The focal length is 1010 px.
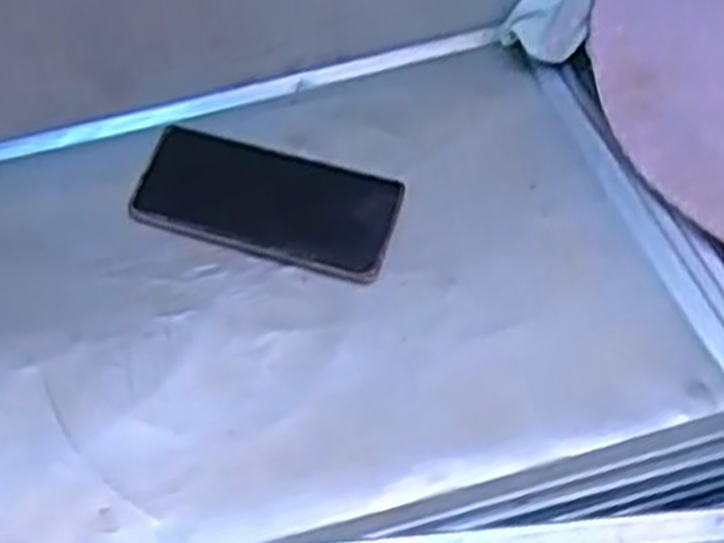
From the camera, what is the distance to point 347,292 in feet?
1.995

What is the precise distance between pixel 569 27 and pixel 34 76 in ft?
1.134

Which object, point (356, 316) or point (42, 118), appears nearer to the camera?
point (356, 316)

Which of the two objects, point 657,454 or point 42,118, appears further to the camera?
point 42,118

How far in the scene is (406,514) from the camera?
536 mm

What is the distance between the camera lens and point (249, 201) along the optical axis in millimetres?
636

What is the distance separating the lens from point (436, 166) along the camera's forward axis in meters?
0.652

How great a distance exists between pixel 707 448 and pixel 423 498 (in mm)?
152

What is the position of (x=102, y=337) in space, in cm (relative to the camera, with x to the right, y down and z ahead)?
(-15.1, 3.8, 57.3)

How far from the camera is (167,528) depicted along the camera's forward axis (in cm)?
52.1

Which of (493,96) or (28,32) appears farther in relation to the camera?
(493,96)

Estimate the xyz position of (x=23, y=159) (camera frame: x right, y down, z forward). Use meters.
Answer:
(-0.224, -0.074, 0.649)

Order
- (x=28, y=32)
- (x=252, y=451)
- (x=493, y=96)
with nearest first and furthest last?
(x=252, y=451) < (x=28, y=32) < (x=493, y=96)

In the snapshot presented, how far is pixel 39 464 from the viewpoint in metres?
0.529

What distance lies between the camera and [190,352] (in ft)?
1.890

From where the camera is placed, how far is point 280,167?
0.650 m

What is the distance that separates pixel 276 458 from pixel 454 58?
1.026 ft

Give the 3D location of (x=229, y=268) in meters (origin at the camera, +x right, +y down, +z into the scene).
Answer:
(-0.081, -0.002, 0.614)

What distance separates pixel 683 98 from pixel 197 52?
0.305m

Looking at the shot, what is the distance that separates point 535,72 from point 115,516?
1.293 feet

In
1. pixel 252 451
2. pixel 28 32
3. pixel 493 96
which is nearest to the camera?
pixel 252 451

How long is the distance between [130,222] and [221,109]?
112 mm

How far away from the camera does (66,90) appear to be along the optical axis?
0.654m
